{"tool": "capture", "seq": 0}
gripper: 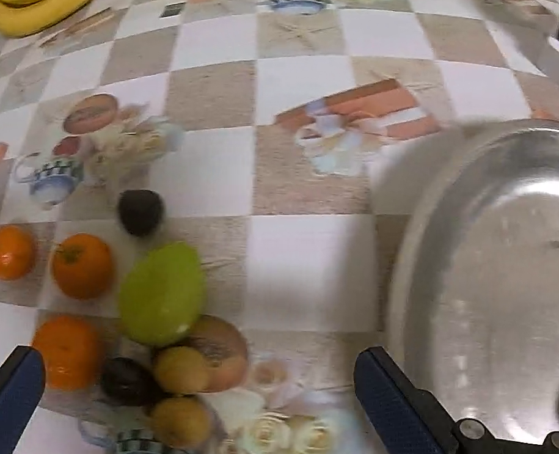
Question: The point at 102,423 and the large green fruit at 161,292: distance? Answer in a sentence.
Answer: A string stretched from the point at 102,423 to the large green fruit at 161,292 would measure 8.4 cm.

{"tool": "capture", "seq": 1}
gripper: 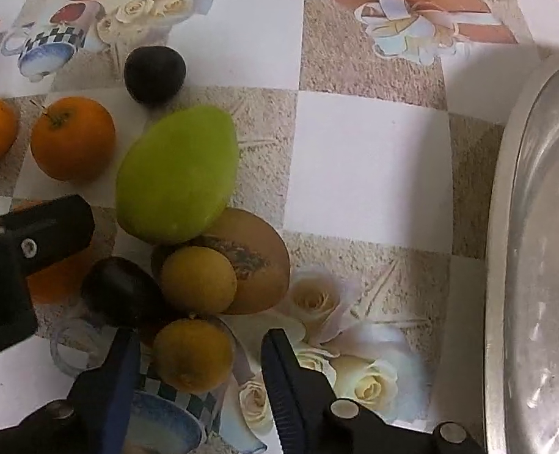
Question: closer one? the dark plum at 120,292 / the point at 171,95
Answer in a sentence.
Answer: The nearer to the camera, of the dark plum at 120,292 and the point at 171,95, is the dark plum at 120,292.

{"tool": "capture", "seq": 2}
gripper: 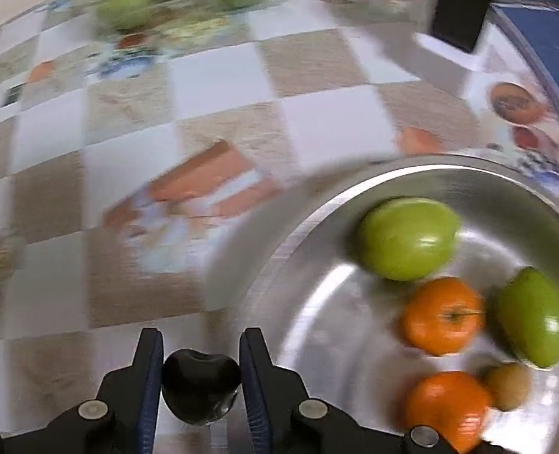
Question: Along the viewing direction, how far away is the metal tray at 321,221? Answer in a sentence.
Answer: The distance between the lens and the metal tray at 321,221 is 16.7 cm.

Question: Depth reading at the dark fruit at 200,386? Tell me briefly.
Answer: The depth of the dark fruit at 200,386 is 10.4 cm.

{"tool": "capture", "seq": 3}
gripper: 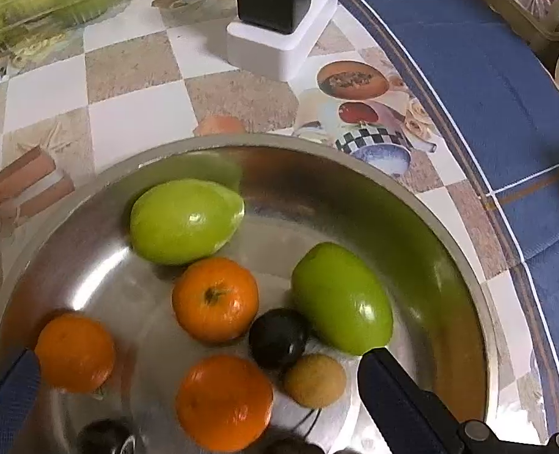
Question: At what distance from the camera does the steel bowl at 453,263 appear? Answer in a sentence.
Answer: From the lens, the steel bowl at 453,263 is about 16.2 cm away.

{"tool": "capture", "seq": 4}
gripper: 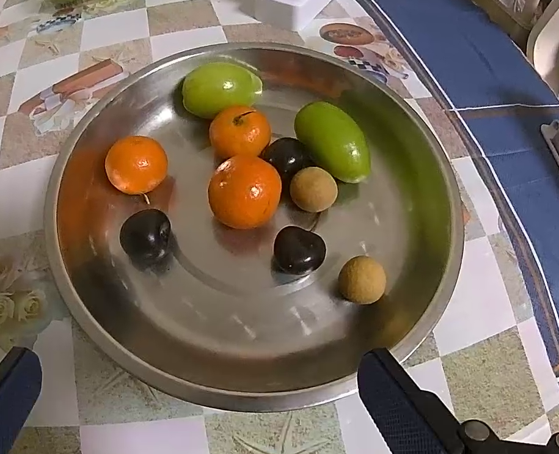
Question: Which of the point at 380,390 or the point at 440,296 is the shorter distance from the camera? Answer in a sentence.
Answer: Between the point at 380,390 and the point at 440,296, the one that comes first in depth is the point at 380,390.

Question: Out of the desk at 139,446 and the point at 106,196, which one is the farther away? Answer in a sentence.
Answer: Between the desk at 139,446 and the point at 106,196, the object deeper in the scene is the point at 106,196.

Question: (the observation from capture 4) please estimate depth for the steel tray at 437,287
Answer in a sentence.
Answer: The camera sees the steel tray at 437,287 at a depth of 17.4 cm.

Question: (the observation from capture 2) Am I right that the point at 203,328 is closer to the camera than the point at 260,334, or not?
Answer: no

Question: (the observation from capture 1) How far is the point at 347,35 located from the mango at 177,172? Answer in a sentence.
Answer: The Euclidean distance from the point at 347,35 to the mango at 177,172 measures 10.8 cm.

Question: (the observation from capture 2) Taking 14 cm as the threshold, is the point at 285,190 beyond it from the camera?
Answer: yes

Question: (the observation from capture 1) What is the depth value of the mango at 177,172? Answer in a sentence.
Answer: The estimated depth of the mango at 177,172 from the camera is 11.0 cm.

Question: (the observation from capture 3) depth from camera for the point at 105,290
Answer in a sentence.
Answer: The z-distance from the camera to the point at 105,290 is 16.7 cm.

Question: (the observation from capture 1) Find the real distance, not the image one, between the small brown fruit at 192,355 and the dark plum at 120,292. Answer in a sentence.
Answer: A straight line from the small brown fruit at 192,355 to the dark plum at 120,292 would be 3.1 cm long.

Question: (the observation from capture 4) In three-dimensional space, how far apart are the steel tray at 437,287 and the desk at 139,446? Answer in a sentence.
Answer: Between the steel tray at 437,287 and the desk at 139,446, the distance is 16.6 cm.

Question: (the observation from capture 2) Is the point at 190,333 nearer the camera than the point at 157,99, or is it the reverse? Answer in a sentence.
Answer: The point at 190,333 and the point at 157,99 differ in depth, and the closer of them is the point at 190,333.

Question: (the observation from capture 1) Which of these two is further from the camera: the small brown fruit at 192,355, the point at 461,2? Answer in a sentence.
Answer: Comparing how far the small brown fruit at 192,355 and the point at 461,2 are from the camera, the farther is the point at 461,2.

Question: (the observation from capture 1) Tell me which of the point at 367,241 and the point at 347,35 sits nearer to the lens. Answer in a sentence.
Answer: Between the point at 367,241 and the point at 347,35, the one that comes first in depth is the point at 367,241.

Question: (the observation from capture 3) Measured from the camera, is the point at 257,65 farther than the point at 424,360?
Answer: yes

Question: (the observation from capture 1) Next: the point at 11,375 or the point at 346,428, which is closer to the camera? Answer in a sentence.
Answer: Weighing the point at 11,375 against the point at 346,428 for camera distance, the nearer is the point at 346,428.

